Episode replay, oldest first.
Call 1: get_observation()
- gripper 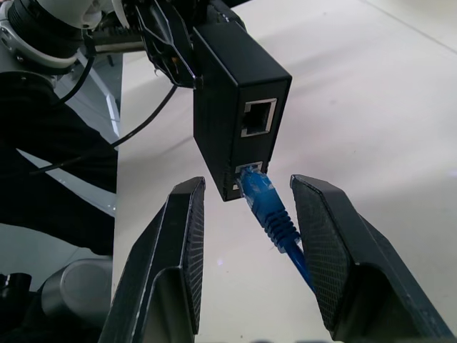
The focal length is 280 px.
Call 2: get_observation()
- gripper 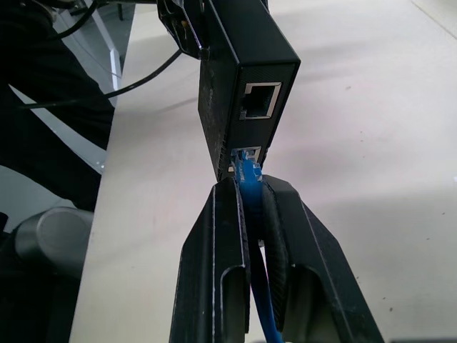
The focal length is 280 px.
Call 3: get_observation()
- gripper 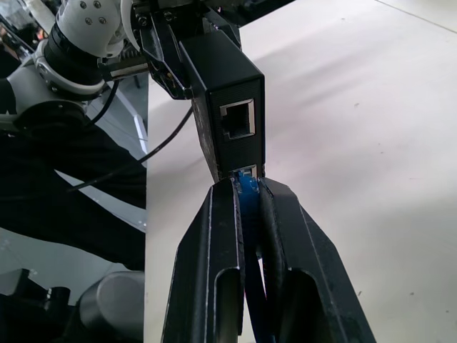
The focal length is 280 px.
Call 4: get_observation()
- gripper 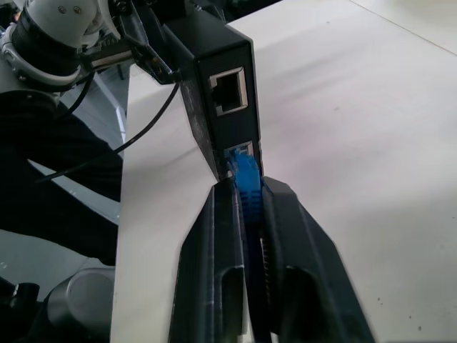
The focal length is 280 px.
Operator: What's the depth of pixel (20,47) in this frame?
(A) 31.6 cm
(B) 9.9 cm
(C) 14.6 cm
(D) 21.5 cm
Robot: (D) 21.5 cm
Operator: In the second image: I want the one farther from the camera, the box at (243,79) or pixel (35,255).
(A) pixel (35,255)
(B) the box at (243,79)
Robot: (A) pixel (35,255)
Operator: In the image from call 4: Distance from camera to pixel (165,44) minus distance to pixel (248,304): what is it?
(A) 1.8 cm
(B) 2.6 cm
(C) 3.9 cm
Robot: (C) 3.9 cm
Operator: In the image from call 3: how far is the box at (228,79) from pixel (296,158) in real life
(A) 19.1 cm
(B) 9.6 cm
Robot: (A) 19.1 cm
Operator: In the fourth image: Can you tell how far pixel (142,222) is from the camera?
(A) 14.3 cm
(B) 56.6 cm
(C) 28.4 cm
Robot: (C) 28.4 cm
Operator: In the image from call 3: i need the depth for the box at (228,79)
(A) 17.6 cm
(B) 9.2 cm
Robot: (B) 9.2 cm
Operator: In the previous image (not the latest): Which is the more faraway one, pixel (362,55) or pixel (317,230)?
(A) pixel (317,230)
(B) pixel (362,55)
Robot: (B) pixel (362,55)
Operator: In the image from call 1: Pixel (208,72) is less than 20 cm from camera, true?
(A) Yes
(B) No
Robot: (A) Yes
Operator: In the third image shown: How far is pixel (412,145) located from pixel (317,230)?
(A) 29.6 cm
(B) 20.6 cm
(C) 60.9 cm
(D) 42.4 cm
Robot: (B) 20.6 cm
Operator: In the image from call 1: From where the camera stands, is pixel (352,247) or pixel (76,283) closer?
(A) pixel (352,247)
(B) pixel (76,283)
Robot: (A) pixel (352,247)
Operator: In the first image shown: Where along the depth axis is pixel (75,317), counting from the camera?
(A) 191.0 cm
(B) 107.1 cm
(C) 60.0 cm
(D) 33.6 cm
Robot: (D) 33.6 cm
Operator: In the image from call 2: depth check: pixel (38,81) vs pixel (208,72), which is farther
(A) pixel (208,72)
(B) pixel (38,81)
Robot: (B) pixel (38,81)
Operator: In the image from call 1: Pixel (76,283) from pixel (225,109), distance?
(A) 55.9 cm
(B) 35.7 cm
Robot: (B) 35.7 cm
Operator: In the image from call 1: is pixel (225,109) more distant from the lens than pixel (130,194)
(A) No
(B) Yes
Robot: (A) No
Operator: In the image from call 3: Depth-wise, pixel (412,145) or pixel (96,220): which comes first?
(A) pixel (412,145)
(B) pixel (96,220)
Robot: (A) pixel (412,145)
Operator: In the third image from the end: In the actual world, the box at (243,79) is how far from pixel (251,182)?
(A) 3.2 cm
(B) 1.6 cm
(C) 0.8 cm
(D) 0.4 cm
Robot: (A) 3.2 cm
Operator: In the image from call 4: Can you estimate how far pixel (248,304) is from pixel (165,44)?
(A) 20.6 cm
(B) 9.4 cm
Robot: (B) 9.4 cm
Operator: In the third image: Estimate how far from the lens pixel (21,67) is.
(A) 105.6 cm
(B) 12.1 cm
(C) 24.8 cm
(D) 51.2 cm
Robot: (C) 24.8 cm
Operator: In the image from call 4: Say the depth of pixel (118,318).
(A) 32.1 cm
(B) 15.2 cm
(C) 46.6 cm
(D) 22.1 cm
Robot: (D) 22.1 cm
